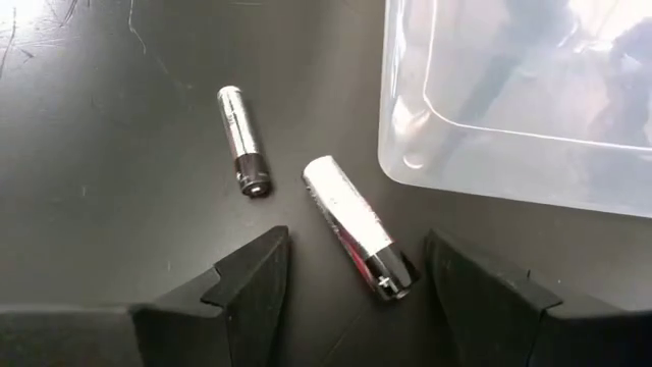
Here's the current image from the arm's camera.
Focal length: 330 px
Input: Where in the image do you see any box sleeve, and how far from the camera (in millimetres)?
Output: I'd need a view that shows the box sleeve, and this one doesn't.
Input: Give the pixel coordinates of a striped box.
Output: The camera can't see the striped box from here.
Input: Do you have the whitish-silver battery in sight? Reply YES or NO.
Output: YES
